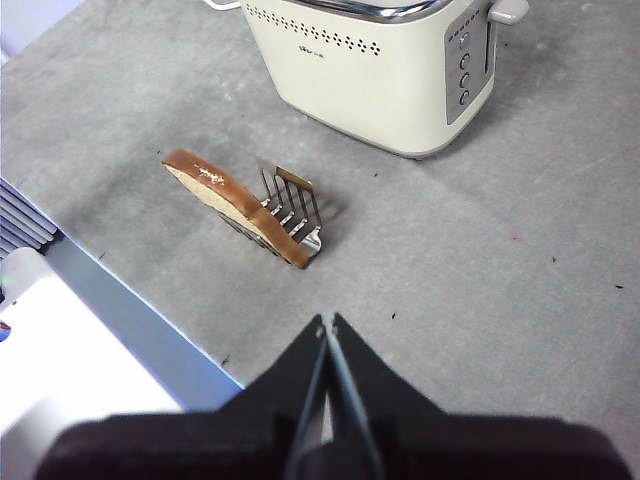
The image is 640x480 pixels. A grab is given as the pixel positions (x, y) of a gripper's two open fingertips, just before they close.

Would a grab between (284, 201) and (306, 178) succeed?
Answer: Yes

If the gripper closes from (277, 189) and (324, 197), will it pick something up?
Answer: No

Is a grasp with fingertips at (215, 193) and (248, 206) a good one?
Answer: No

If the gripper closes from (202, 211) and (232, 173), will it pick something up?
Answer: Yes

